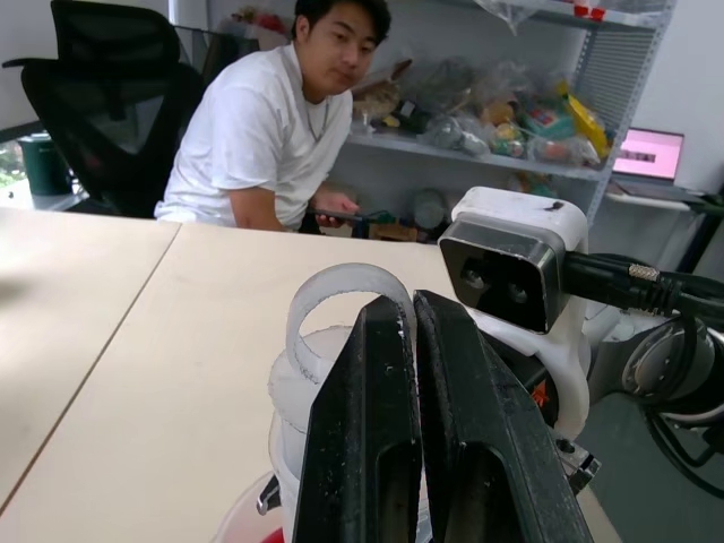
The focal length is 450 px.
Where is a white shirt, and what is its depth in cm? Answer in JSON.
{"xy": [247, 138], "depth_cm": 84.4}
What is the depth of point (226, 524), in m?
0.187
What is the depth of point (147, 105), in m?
1.041
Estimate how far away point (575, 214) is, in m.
0.143
